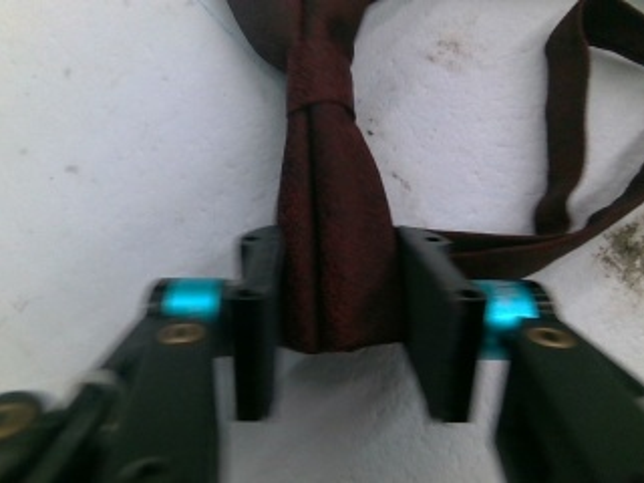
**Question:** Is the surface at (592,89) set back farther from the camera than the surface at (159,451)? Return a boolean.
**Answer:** True

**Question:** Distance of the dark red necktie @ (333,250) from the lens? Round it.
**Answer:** 9 centimeters

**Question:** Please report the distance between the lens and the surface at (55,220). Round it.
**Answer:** 12 centimeters

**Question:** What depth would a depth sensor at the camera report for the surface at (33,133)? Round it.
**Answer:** 12 centimeters

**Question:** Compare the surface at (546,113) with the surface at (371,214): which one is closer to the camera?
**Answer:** The surface at (371,214)

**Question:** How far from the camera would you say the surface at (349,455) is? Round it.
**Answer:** 11 centimeters

